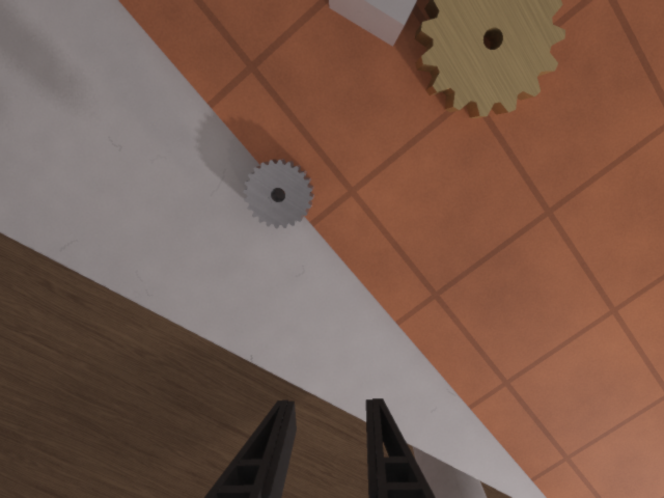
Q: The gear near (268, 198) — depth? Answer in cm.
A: 14.3 centimetres
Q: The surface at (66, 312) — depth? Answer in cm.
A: 104.4 centimetres
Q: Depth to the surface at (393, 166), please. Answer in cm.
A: 14.8 centimetres
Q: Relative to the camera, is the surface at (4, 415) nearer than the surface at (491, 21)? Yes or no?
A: no
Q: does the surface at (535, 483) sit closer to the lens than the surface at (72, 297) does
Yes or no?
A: yes
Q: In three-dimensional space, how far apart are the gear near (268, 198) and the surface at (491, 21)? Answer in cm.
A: 9.8 centimetres
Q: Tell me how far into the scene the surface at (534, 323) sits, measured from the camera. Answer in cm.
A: 16.4 centimetres
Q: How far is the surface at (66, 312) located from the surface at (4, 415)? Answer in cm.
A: 39.1 centimetres
